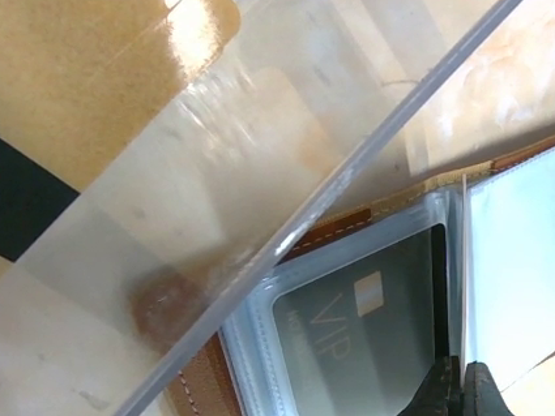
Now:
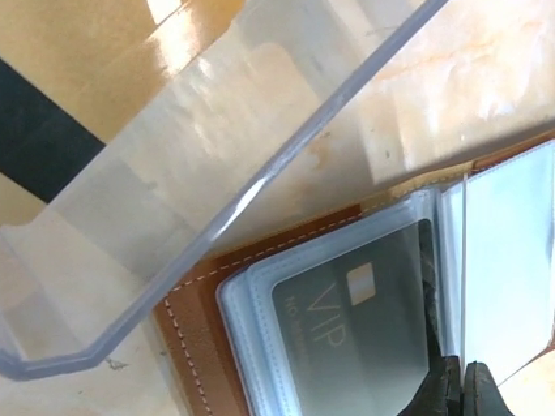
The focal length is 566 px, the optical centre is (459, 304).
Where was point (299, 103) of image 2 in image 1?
[302, 118]
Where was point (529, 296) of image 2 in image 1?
[540, 308]
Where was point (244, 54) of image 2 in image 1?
[241, 66]
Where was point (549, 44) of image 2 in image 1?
out of view
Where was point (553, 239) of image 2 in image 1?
out of view
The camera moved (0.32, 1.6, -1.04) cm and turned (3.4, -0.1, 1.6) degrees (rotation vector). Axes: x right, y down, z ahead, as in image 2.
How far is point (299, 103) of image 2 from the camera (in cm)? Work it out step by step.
Match in image 1: (302, 118)
Lens distortion: small
Without the rotation = (302, 118) rotated by (-3.4, 0.1, -1.6) degrees = (301, 159)
Shift in y = 159 - 103 = 56 px
Pixels from centre = 159 - 304 = -145 px
Depth = (focal length * move down - pixels from centre * move ahead) / shift = (566 * 1.6 - (-145) * (-1.04)) / 56 = (905.6 - 150.8) / 56 = 754.8 / 56 = 13.5 cm
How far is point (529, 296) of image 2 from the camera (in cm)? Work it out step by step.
Match in image 1: (540, 308)
Lens distortion: small
Without the rotation = (540, 308) rotated by (-3.4, 0.1, -1.6) degrees = (542, 339)
Shift in y = 339 - 296 = 43 px
Pixels from centre = 339 - 304 = 35 px
Depth = (focal length * move down - pixels from centre * move ahead) / shift = (566 * 1.6 - 35 * (-1.04)) / 43 = (905.6 - (-36.4)) / 43 = 942 / 43 = 21.9 cm
